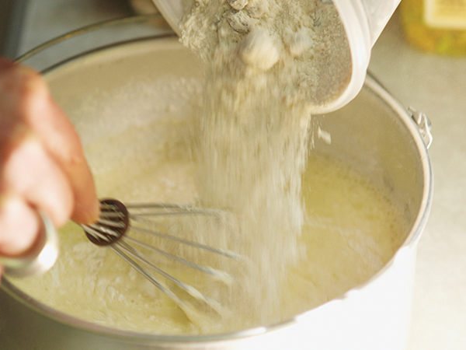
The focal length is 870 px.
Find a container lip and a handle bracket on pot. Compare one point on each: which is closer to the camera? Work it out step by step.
Container lip: pixel (259, 330), depth ~ 44.8 cm
Handle bracket on pot: pixel (422, 125), depth ~ 60.4 cm
Compare the depths: 44.8 < 60.4
Closer: container lip
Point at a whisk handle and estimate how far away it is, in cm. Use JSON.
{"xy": [35, 253], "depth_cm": 42.2}
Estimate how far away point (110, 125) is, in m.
0.790
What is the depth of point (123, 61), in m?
0.724
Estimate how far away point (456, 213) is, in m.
0.734
